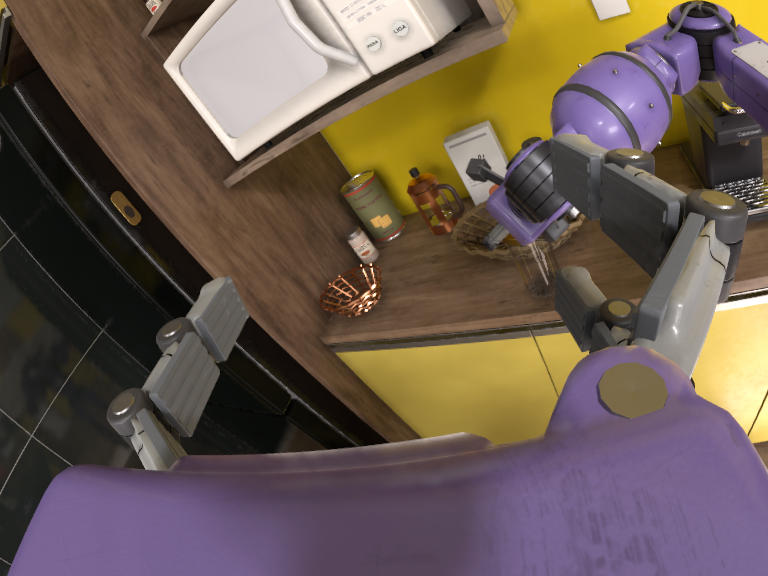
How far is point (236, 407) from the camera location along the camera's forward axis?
1139 mm

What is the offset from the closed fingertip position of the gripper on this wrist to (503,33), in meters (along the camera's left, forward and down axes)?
(-0.158, 0.281, -0.333)

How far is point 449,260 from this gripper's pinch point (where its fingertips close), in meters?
0.81

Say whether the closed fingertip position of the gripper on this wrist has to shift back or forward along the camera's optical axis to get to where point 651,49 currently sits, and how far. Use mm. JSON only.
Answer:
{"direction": "forward", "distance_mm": 167}

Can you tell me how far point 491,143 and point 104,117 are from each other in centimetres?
89.1

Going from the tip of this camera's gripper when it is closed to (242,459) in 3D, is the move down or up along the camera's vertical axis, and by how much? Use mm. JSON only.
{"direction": "down", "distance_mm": 32}

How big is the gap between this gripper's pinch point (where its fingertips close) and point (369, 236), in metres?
1.11

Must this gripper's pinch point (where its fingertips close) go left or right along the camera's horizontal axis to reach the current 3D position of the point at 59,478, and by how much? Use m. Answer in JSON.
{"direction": "left", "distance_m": 0.047}

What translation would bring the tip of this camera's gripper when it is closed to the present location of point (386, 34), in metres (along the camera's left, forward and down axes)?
(-0.001, 0.322, -0.349)

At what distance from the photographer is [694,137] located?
569 millimetres

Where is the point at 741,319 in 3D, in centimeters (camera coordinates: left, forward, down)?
(-63.7, 48.3, 5.6)

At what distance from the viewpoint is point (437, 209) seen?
38.99 inches

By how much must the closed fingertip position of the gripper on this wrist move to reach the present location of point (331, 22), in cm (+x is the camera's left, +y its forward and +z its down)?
(8.0, 32.9, -38.1)

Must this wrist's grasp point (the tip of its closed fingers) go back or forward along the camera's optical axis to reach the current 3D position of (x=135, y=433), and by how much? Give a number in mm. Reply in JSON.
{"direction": "back", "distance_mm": 58}

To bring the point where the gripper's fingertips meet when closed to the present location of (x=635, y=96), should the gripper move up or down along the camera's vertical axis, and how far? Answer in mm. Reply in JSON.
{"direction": "up", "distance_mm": 179}

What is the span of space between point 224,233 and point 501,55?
0.77 meters

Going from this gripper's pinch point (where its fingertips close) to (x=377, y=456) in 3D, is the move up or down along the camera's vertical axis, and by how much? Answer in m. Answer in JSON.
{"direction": "down", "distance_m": 0.028}

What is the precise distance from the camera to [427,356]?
0.89m

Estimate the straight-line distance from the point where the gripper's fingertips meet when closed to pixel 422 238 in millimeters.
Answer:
953

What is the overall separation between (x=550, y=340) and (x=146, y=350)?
1153 millimetres
